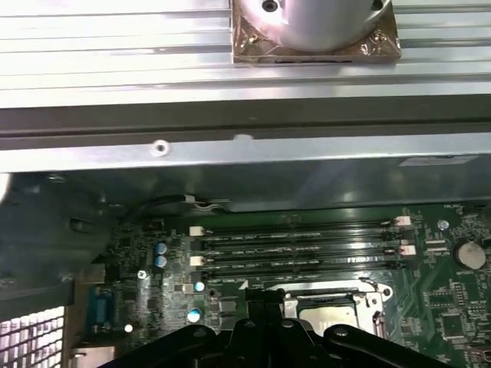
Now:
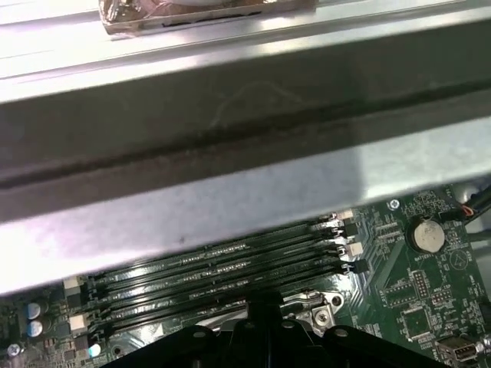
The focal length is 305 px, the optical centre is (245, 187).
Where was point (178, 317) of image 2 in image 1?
[261, 277]
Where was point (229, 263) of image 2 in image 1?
[305, 244]
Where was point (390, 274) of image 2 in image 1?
[433, 281]
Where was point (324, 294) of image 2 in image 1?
[378, 284]
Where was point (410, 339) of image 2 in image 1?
[445, 338]
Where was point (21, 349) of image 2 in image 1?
[146, 275]
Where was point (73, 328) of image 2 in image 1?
[191, 265]
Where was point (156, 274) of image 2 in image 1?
[250, 241]
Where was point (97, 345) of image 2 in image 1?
[202, 283]
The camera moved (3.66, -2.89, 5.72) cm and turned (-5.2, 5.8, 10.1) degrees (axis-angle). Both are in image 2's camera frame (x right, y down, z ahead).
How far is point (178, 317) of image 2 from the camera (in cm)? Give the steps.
In image 1: (261, 277)
Lens distortion: small
With the camera's turn undone = (261, 277) rotated by (5.2, -5.8, -10.1) degrees = (243, 246)
Shift in y = 246 − 317 = -71 px
Pixels from centre = 246 − 187 = 59 px
Depth = (focal length × move down − pixels from centre × move ahead) ÷ shift = (305 × (-2.89) − 59 × 5.72) ÷ (-71) = (-881.45 − 337.48) ÷ (-71) = -1218.93 ÷ (-71) = 17.2 cm
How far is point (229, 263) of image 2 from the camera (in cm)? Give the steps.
In image 1: (305, 244)
Lens distortion: small
With the camera's turn undone = (305, 244) rotated by (5.2, -5.8, -10.1) degrees = (279, 207)
Shift in y = 207 − 263 = -56 px
Pixels from centre = 207 − 187 = 20 px
Depth = (focal length × move down − pixels from centre × move ahead) ÷ shift = (305 × (-2.89) − 20 × 5.72) ÷ (-56) = (-881.45 − 114.4) ÷ (-56) = -995.85 ÷ (-56) = 17.8 cm
